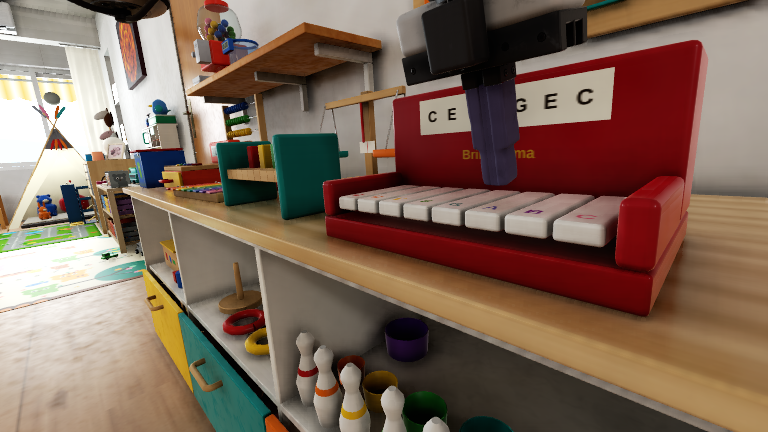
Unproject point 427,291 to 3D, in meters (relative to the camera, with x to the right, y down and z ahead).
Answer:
(0.031, 0.053, 0.235)

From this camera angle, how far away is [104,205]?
3186 mm

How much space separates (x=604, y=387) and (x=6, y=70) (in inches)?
275.91

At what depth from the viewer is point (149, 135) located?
254.7 centimetres

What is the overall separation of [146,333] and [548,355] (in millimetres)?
1760

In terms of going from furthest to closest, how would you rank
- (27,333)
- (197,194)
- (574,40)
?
(27,333) → (197,194) → (574,40)

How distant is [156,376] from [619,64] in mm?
1496

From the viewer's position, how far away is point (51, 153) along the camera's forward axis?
14.507ft

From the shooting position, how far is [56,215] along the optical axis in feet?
15.086

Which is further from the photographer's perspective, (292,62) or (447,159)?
(292,62)

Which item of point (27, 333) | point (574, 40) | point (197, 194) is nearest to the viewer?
point (574, 40)

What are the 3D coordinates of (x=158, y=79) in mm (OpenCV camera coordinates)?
(-1776, -1075, 2622)

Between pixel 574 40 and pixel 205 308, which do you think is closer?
pixel 574 40

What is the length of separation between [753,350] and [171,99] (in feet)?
9.981

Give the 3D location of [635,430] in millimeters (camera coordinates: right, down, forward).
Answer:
(364, 311, 482)

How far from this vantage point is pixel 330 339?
2.082 feet

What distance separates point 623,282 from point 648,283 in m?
0.011

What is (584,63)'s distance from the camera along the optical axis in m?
0.279

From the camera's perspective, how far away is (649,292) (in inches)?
6.94

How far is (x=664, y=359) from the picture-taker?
0.482ft

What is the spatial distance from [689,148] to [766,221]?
20.6 centimetres

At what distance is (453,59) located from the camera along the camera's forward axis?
19.8cm
